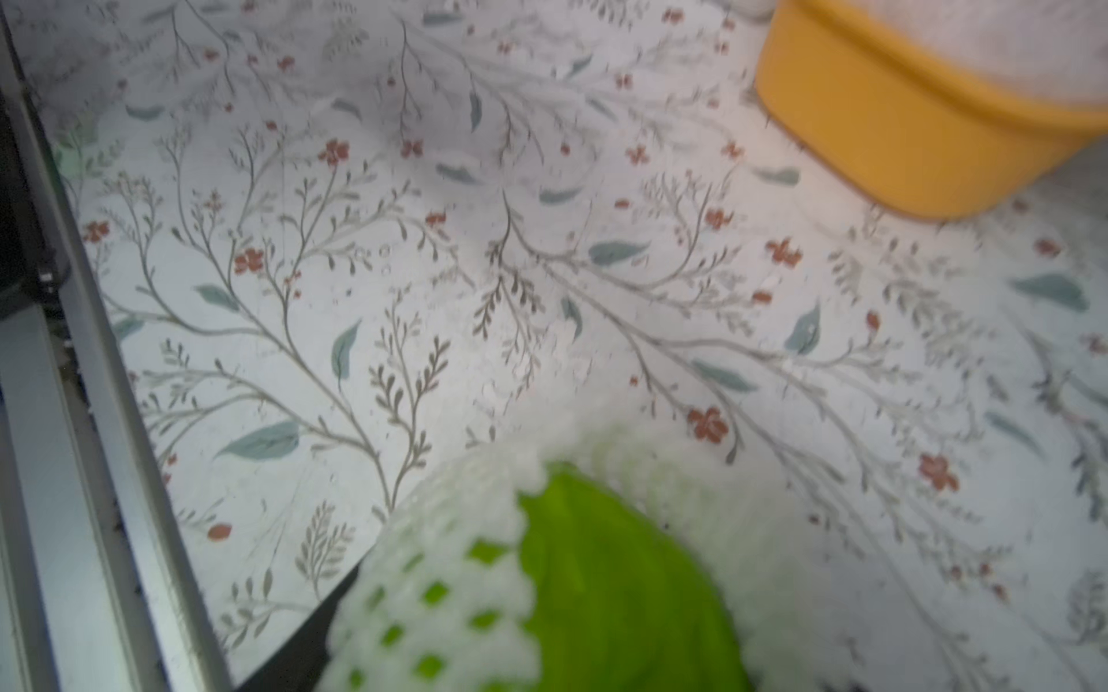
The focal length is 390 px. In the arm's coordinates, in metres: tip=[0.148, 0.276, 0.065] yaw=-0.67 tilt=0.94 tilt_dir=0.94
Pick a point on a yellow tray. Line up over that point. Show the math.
Yellow tray: pixel (932, 138)
Spot straight below the gripper: (558, 558)
Gap right in the picture ≈ 0.162 m
Gap up in the picture ≈ 0.150 m
Picture right, in the arm's axes = (cos(yaw), sin(yaw)) = (cos(-0.67), sin(-0.67)) = (0.784, -0.621)
Picture up, in the arm's axes = (-sin(yaw), cos(yaw)) = (0.621, 0.784)
Move = gap right * picture right + gap up * picture up = 0.162 * (0.784, -0.621) + 0.150 * (0.621, 0.784) = (0.220, 0.017) m
New position = tip + move = (0.148, 0.276) + (0.220, 0.017) = (0.368, 0.293) m
Length of the move = sqrt(0.220^2 + 0.017^2) = 0.221 m
Already lined up (within 0.02 m)? 0.221 >= 0.02, so no
